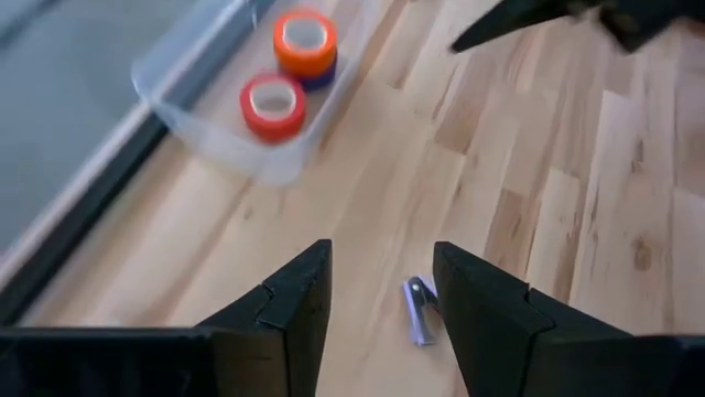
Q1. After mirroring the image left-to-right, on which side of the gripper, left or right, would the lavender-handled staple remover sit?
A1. Left

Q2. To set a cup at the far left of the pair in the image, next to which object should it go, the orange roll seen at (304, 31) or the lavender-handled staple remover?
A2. The orange roll

